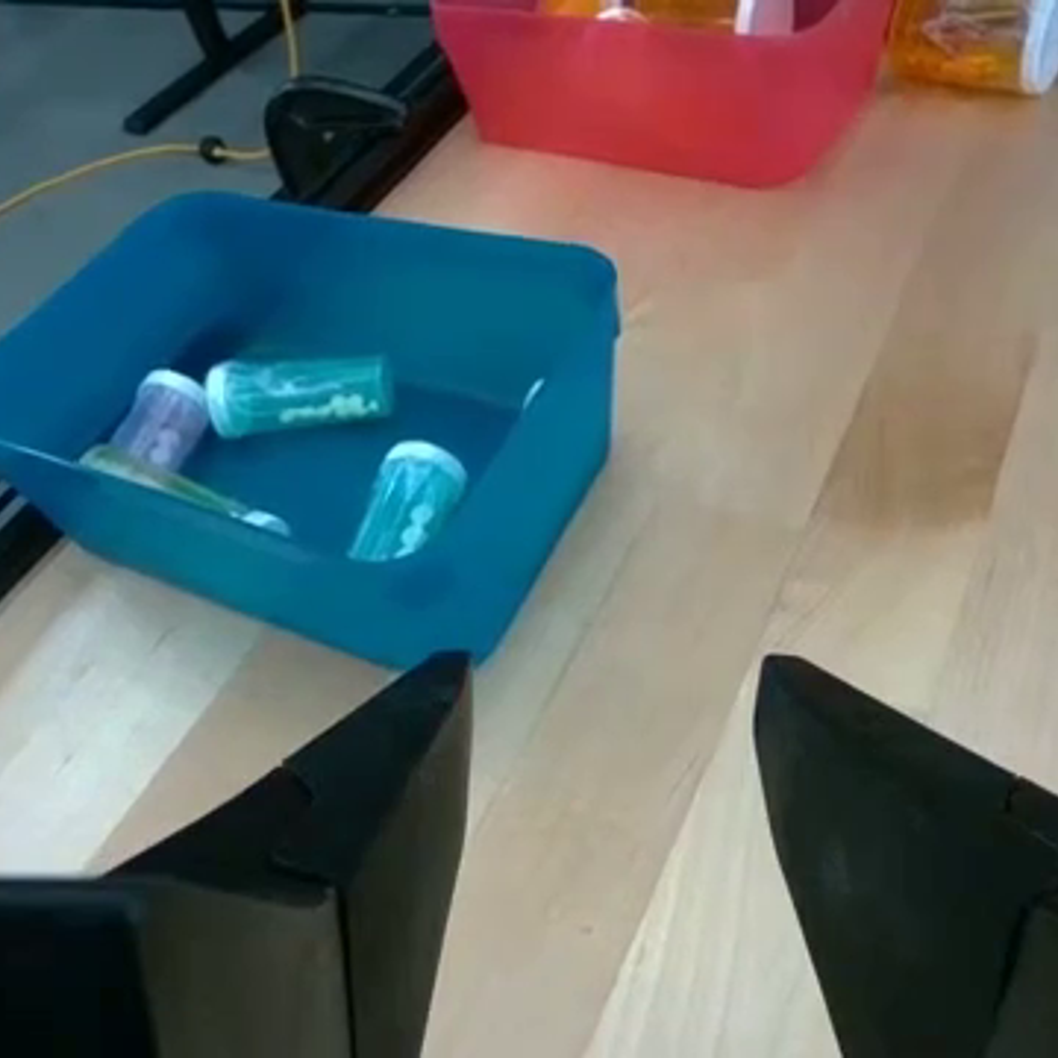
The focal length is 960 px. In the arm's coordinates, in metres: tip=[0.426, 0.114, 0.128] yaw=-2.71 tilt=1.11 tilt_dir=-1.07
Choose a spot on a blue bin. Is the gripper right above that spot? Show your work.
Blue bin: at (318, 412)
Spot straight below the gripper: (668, 1046)
Offset right in the picture ~ -0.103 m
Offset up in the picture ~ 0.206 m
Picture right, in the arm's axes = (cos(yaw), sin(yaw)) = (cos(-2.71), sin(-2.71)) = (-0.908, -0.418)
Picture up, in the arm's axes = (-sin(yaw), cos(yaw)) = (0.418, -0.908)
Move = offset right * picture right + offset up * picture up = -0.103 * (-0.908, -0.418) + 0.206 * (0.418, -0.908) = (0.180, -0.144) m
Goal = tip + move = (0.426, 0.114) + (0.180, -0.144) = (0.606, -0.030) m
Distance to move = sqrt(0.180**2 + (-0.144)**2) = 0.231 m
Lined up (within 0.02 m)? 0.231 >= 0.02, so no
